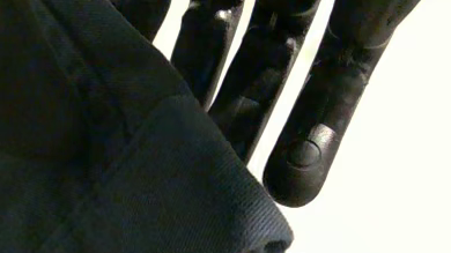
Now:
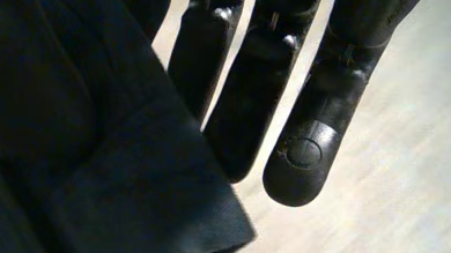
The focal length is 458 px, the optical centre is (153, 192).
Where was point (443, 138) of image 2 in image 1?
out of view
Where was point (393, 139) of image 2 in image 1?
out of view
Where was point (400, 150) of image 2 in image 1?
out of view
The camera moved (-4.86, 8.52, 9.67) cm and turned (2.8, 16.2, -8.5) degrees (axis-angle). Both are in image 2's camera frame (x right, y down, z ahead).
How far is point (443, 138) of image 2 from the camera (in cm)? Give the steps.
Same point in image 1: out of view, so can't triangulate
Depth ~ 85.2 cm
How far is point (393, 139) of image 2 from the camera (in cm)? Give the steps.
Same point in image 1: out of view, so can't triangulate
Depth ~ 82.2 cm
